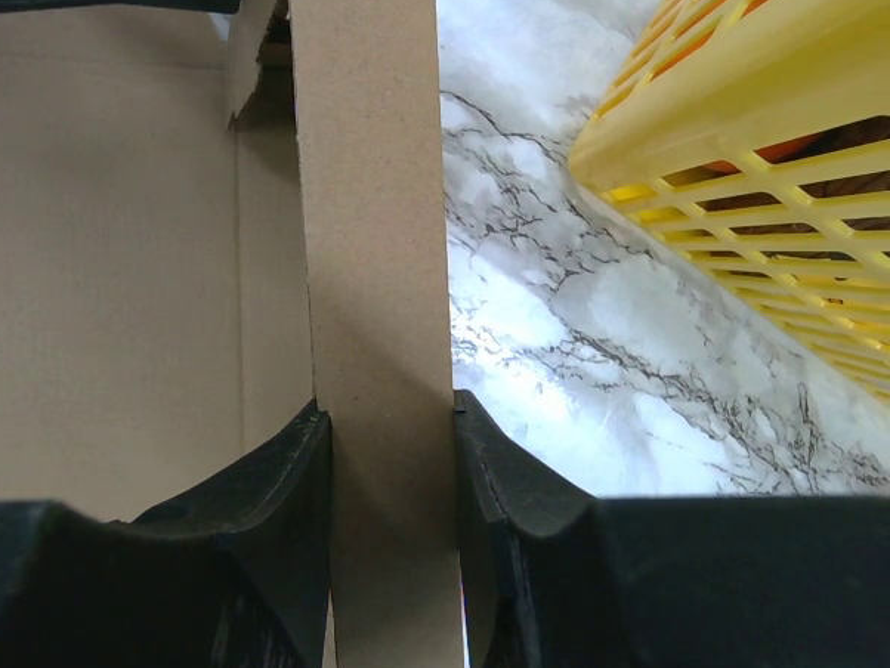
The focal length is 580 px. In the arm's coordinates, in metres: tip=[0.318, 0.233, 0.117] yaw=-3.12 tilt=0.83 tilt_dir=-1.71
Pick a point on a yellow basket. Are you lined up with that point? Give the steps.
Yellow basket: at (753, 59)
Spot straight below the gripper: (397, 401)
Offset right in the picture ≈ 0.070 m
Offset up in the picture ≈ 0.076 m
Picture right, in the arm's axes = (cos(yaw), sin(yaw)) = (cos(-3.12), sin(-3.12)) = (-1.000, -0.022)
Picture up, in the arm's axes = (-sin(yaw), cos(yaw)) = (0.022, -1.000)
Move = offset right × picture right + offset up × picture up = 0.070 × (-1.000, -0.022) + 0.076 × (0.022, -1.000) = (-0.068, -0.078) m
Target = tip + move = (0.318, 0.233) + (-0.068, -0.078) = (0.250, 0.155) m
Distance to move = √((-0.068)² + (-0.078)²) = 0.103 m
Lined up (within 0.02 m)? 0.103 ≥ 0.02, so no
